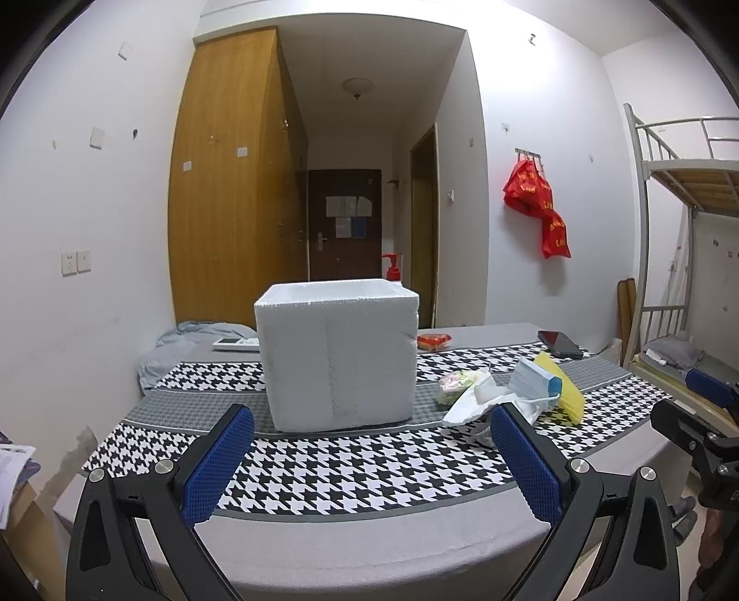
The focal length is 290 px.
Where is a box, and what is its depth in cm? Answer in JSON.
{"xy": [337, 345], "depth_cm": 30.3}
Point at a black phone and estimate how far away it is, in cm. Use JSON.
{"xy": [558, 343], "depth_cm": 57.1}
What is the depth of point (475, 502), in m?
0.21
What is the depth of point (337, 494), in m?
0.23
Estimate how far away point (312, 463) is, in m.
0.28
